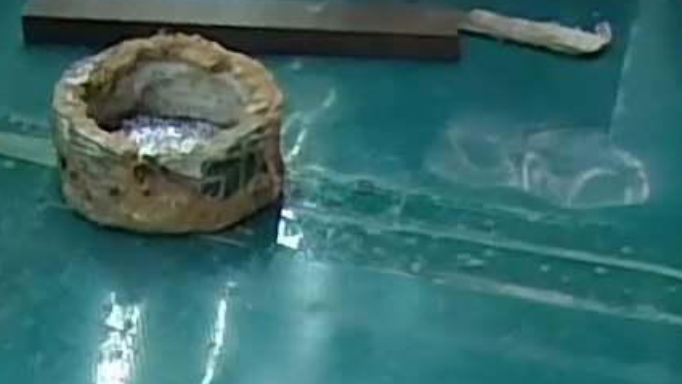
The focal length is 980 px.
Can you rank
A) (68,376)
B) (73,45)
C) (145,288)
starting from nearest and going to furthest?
1. (68,376)
2. (145,288)
3. (73,45)

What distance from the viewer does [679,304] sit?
13.66 inches

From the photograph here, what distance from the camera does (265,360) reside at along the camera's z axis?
1.036 ft

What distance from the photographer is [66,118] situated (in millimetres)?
348

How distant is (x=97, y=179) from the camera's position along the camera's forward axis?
344 millimetres

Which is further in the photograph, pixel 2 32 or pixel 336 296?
pixel 2 32

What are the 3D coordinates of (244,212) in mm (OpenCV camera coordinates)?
(-36, 8, 363)

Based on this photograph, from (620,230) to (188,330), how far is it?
16.8cm

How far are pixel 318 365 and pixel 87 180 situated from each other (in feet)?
0.353

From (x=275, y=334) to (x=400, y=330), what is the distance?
4.2cm

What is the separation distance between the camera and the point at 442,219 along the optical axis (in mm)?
377

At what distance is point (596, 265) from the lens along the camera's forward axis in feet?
1.181

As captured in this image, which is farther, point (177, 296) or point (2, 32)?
point (2, 32)

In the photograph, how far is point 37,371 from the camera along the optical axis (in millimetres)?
303

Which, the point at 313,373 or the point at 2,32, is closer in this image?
the point at 313,373

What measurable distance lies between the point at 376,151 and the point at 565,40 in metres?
0.133

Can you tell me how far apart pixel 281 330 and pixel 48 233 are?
97 mm

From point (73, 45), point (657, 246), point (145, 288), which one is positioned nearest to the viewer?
point (145, 288)

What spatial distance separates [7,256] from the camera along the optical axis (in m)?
0.343

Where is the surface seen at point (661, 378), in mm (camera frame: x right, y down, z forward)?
(103, 59, 319)

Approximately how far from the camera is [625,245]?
1.214 feet

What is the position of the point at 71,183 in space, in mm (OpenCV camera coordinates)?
(-100, -3, 358)

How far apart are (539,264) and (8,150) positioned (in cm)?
21.5
